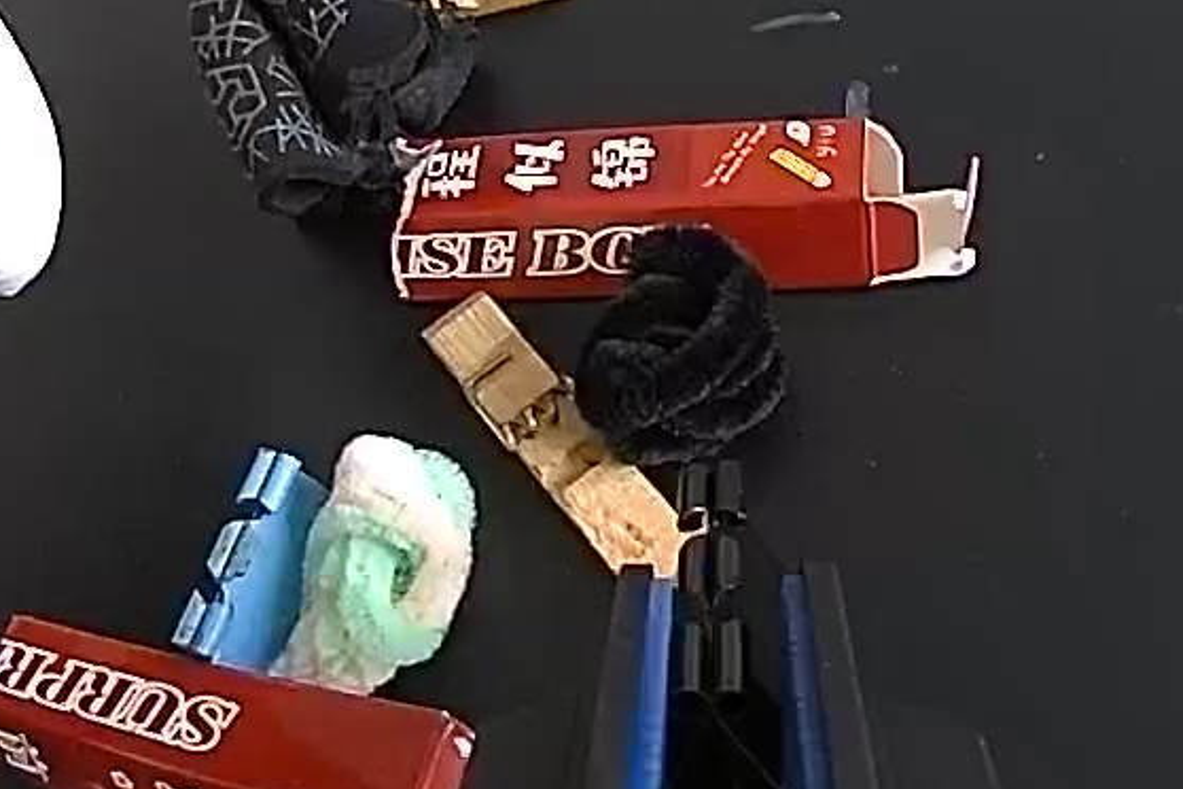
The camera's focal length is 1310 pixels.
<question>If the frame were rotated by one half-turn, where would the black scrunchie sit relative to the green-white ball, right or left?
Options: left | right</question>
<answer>left</answer>
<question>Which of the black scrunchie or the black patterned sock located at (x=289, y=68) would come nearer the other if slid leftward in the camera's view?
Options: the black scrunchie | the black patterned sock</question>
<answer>the black scrunchie</answer>
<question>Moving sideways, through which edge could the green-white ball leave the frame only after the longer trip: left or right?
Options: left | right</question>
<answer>right</answer>
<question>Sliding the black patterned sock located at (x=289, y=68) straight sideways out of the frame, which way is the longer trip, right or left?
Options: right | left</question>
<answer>right</answer>
